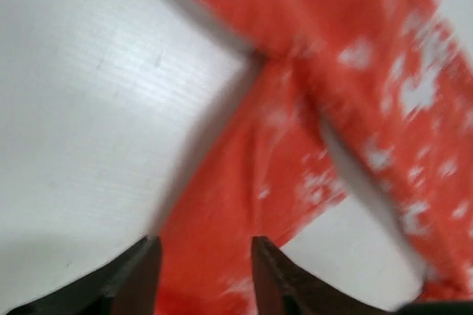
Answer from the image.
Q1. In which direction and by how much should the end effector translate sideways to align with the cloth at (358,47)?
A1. Right 111mm.

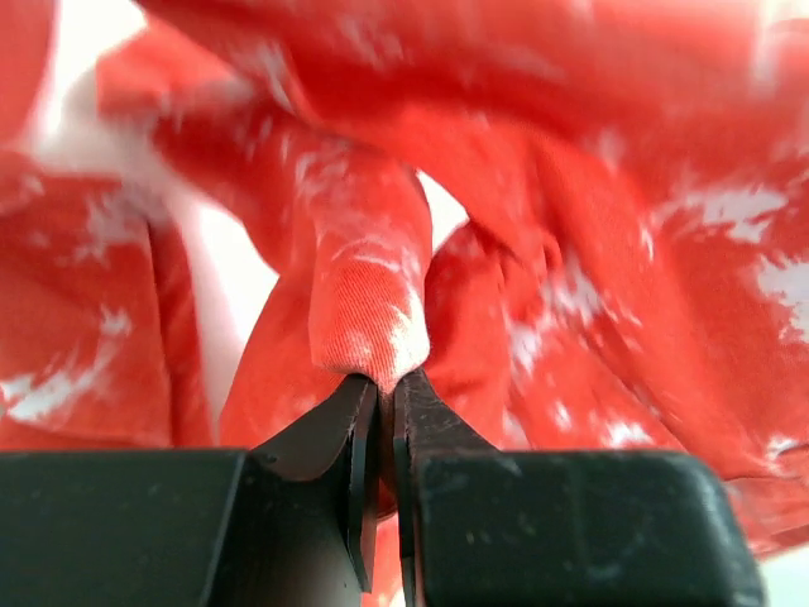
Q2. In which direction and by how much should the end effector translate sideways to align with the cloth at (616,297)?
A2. Right 87mm.

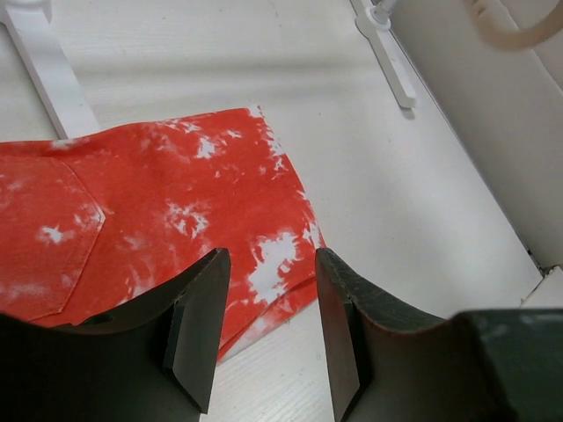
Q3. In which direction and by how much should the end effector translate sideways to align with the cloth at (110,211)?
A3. Left 121mm.

